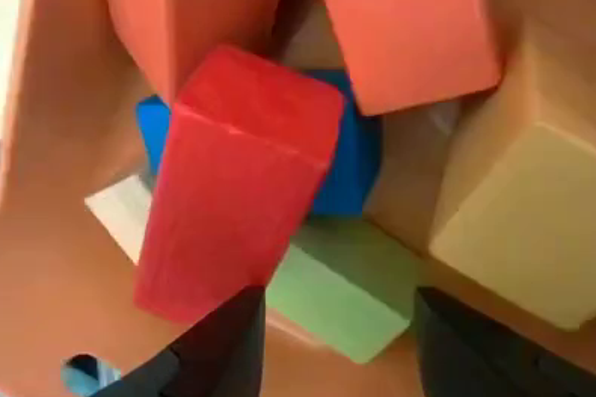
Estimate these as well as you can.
> Say the red block at 248,157 slides left. Does it end up farther from the gripper?
Options: No | Yes
Yes
> Look at the red block at 248,157: is the green block at 347,272 to its left or its right in the photo?
Options: left | right
right
> Considering only the vertical axis of the image, is the green block at 347,272 down or up from the red block at 248,157?
Options: up | down
down
> From the blue block at 352,177 to the red block at 248,157: what is the 3D move in camera-relative left/right, up/down and forward/back?
Options: 0.023 meters right, then 0.001 meters up, then 0.029 meters back | 0.023 meters left, then 0.001 meters up, then 0.029 meters back
0.023 meters left, then 0.001 meters up, then 0.029 meters back
